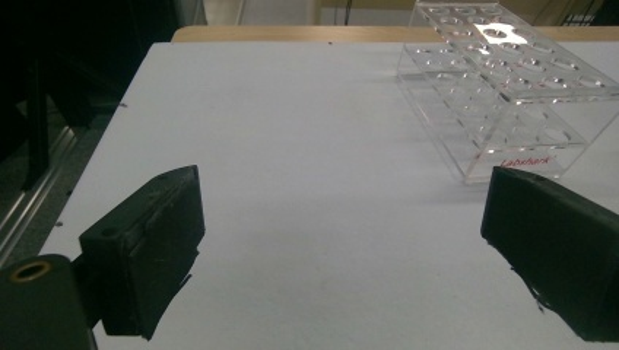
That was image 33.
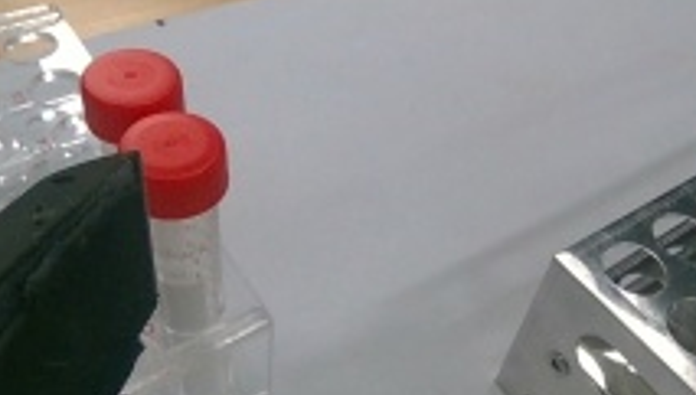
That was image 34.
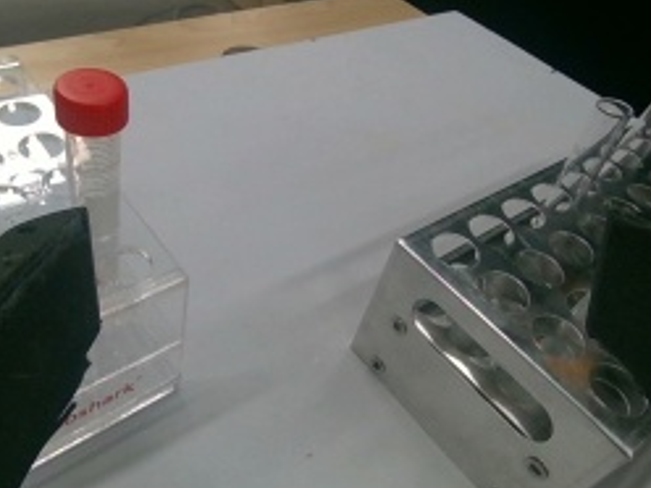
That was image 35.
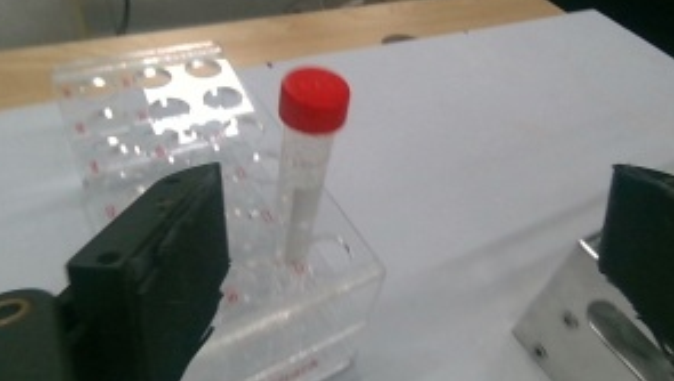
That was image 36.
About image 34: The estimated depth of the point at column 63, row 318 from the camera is 7 centimeters.
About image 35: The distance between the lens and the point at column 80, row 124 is 16 centimeters.
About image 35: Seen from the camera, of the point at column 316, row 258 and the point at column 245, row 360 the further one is the point at column 316, row 258.
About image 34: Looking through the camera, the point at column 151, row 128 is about 14 centimeters away.
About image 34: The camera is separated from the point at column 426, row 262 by 29 centimeters.
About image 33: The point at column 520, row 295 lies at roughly 17 centimeters from the camera.
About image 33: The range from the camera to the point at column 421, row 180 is 23 centimeters.
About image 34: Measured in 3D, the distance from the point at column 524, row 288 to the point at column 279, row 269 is 10 centimeters.
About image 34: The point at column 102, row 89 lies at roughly 15 centimeters from the camera.
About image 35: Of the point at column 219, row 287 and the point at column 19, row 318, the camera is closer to the point at column 19, row 318.
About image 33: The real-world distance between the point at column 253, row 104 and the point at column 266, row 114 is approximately 2 centimeters.
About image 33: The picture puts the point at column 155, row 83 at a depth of 30 centimeters.
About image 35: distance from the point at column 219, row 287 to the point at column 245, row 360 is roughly 4 centimeters
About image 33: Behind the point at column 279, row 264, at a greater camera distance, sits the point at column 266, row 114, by 10 centimeters.
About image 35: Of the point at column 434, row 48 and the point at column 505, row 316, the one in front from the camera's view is the point at column 505, row 316.
